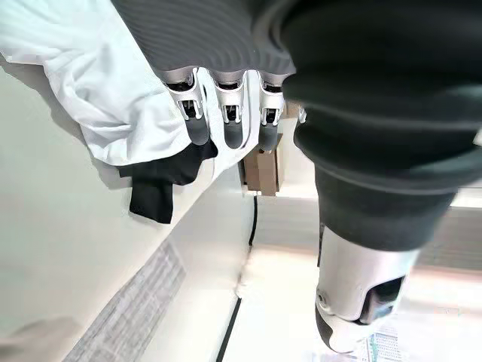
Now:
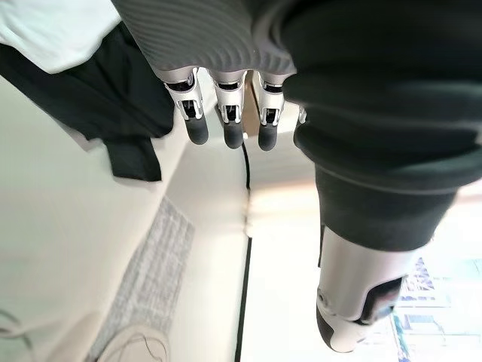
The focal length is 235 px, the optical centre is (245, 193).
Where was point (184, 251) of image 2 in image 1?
[167, 296]
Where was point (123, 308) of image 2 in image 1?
[86, 345]
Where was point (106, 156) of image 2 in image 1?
[129, 193]
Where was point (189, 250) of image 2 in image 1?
[173, 297]
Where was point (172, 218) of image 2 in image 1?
[168, 258]
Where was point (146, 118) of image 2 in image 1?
[174, 167]
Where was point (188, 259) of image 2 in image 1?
[170, 306]
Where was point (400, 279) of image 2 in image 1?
on the gripper
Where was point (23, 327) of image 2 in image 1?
out of view
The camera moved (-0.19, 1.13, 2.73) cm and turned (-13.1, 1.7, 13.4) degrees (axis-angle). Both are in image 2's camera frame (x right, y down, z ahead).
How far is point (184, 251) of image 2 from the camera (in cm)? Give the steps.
In image 1: (167, 296)
Lens distortion: small
Corrected for the turn = (167, 296) rotated by (13.1, -1.7, -13.4) degrees = (184, 252)
Parallax in y = 252 - 251 = 1 px, too small to triangulate
Estimated depth ≈ 129.5 cm
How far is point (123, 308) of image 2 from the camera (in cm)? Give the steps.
In image 1: (86, 345)
Lens distortion: small
Corrected for the turn = (86, 345) rotated by (13.1, -1.7, -13.4) degrees = (126, 308)
Parallax in x = 126 - 123 = 3 px, too small to triangulate
Estimated depth ≈ 86.4 cm
